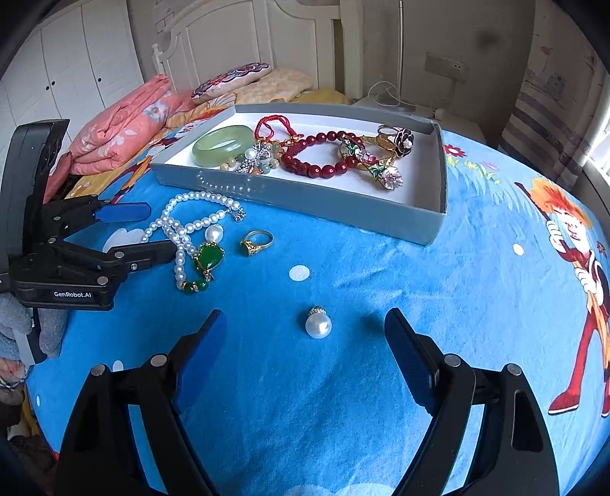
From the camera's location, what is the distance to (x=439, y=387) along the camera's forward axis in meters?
0.060

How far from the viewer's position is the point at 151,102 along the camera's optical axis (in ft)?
2.507

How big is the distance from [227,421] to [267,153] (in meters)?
0.218

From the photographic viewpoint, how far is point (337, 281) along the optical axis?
0.140 metres

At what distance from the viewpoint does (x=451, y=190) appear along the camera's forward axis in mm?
185

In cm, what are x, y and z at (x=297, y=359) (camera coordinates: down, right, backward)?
(5.6, -0.5, -11.4)

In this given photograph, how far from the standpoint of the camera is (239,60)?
0.907 meters

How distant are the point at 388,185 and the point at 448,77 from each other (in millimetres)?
898

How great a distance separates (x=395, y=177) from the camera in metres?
0.177

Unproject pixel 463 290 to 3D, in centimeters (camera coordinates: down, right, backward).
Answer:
(2.5, 10.1, -12.6)

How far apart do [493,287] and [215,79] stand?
1068 millimetres

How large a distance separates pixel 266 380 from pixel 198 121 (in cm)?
44.6

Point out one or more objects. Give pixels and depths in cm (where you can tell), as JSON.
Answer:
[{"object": "box", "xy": [343, 214], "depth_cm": 15.8}, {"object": "red bead bracelet", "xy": [324, 153]}, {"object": "jade bangle", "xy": [225, 143]}, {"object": "single pearl pendant", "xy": [318, 326], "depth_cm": 11.4}, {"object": "folded pink quilt", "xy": [126, 122], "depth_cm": 67.4}, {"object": "embroidered pillow", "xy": [233, 80], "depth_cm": 70.6}]

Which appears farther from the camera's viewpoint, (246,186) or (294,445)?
(246,186)

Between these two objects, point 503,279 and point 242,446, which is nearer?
point 242,446

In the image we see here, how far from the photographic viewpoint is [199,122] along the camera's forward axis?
362 mm

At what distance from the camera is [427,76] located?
2.098 ft

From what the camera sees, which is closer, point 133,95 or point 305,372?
point 305,372
